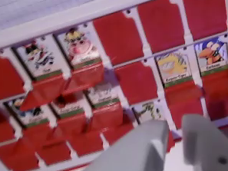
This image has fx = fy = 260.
(1) how far is it the spot at (x=100, y=0) to the spot at (x=22, y=109)
In centimetres, please.
Solution: 8.8
(2) Which is the far one, the spot at (x=72, y=163) or the spot at (x=22, y=109)?
Solution: spot at (x=72, y=163)
(3) Compute the depth of the spot at (x=100, y=0) in camera coordinates. In centimetres, please.
Solution: 17.7
